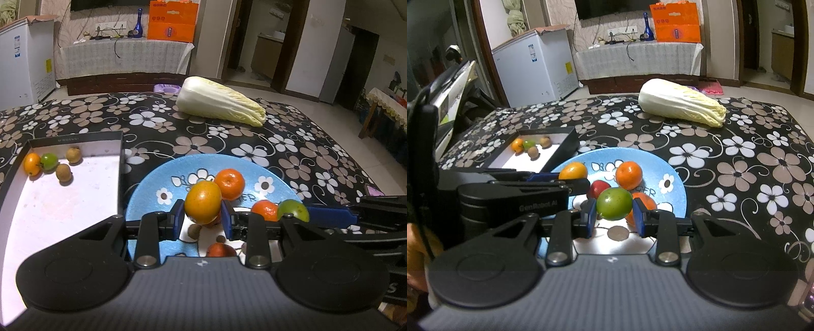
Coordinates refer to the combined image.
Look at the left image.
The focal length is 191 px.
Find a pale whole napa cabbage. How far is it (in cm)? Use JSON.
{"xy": [218, 102], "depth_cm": 38.4}
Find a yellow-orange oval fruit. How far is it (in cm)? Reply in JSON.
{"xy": [202, 201], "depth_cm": 14.4}
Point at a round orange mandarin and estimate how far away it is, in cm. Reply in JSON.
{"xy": [229, 184], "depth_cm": 22.3}
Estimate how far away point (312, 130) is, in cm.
49.3
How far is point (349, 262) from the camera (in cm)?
4.6
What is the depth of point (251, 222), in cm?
9.2
